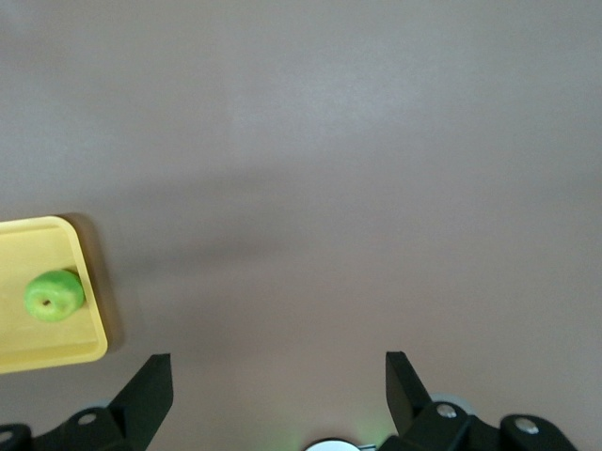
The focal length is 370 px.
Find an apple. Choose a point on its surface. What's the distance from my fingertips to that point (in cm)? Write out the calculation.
Where the fingertips would meet: pixel (279, 359), depth ≈ 16.4 cm
Apple: pixel (54, 295), depth ≈ 55.3 cm
Ahead = object depth - fingertip depth = 55.3 - 16.4 = 38.9 cm
Right of the fingertips ≈ -37.2 cm
Down from the fingertips ≈ 4.6 cm
Distance = √(ahead² + right² + down²) = √(38.9² + (-37.2)² + 4.6²) = 54.0 cm
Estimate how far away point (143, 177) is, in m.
0.585
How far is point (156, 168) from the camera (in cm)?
58.3
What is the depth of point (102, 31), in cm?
53.0
